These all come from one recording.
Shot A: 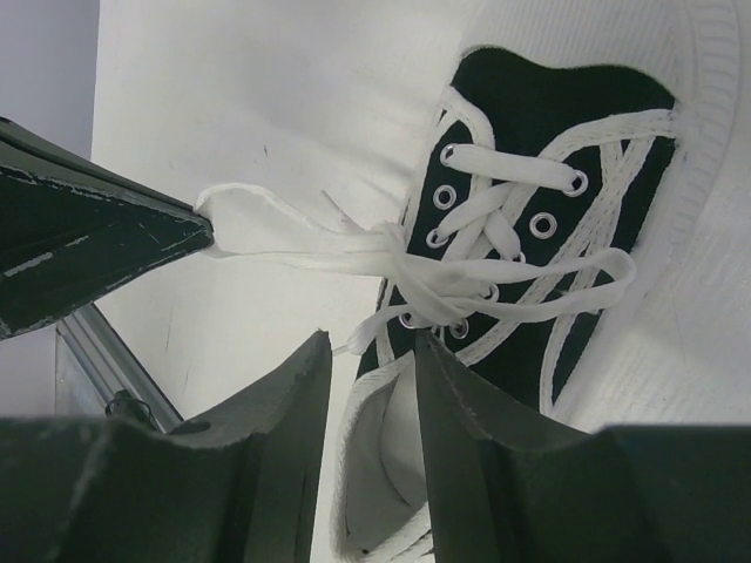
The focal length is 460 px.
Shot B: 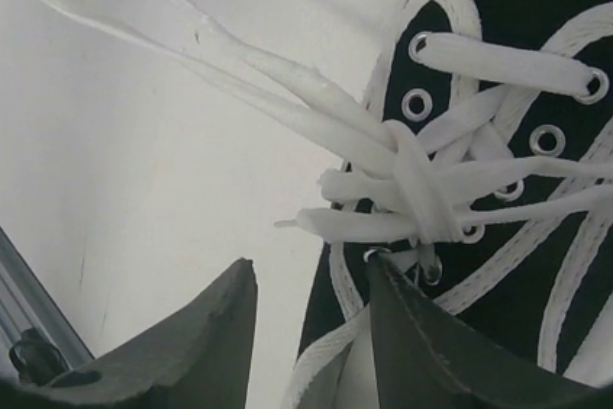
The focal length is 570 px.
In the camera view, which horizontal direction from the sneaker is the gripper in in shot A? left
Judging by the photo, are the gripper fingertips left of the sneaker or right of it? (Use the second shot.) left
